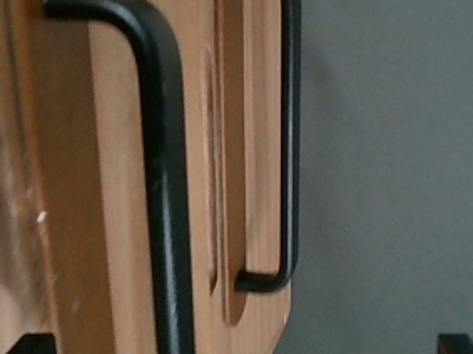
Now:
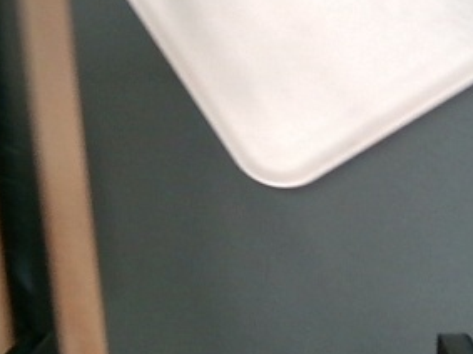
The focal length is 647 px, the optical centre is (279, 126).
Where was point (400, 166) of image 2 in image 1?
out of view
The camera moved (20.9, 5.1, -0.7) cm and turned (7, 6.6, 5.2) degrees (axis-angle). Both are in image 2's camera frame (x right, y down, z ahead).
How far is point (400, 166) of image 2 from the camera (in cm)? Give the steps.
Same point in image 1: out of view, so can't triangulate
Estimated depth ≈ 41.4 cm
